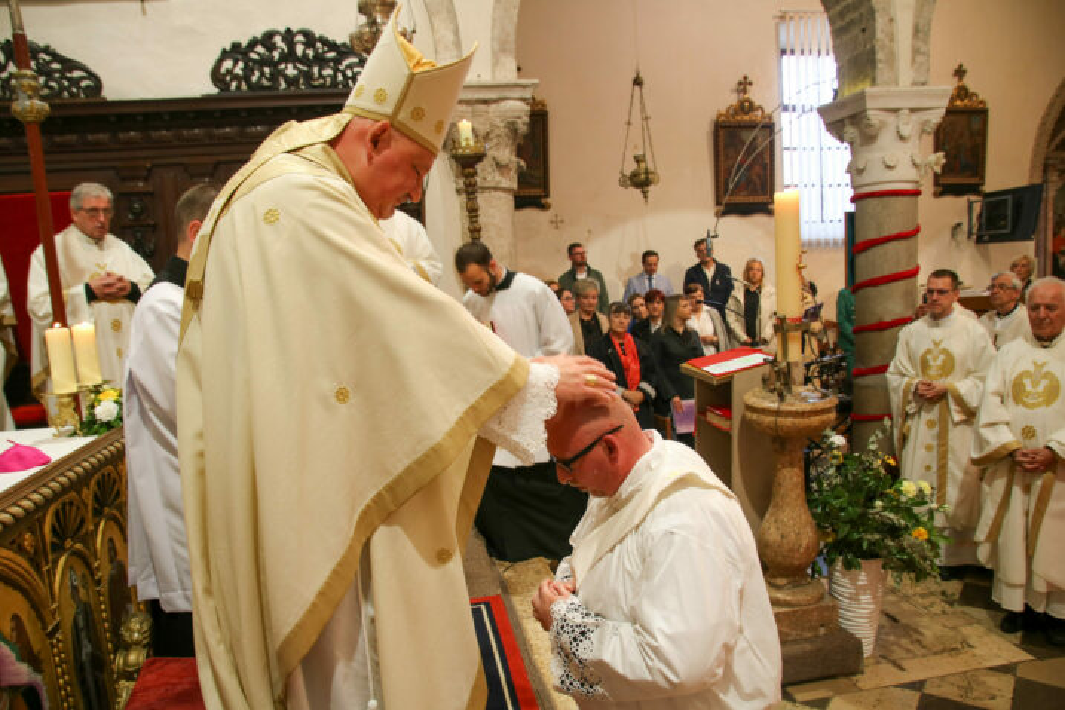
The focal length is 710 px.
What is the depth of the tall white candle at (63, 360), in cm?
301.2
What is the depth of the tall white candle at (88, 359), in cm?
312.1
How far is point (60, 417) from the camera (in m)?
2.92
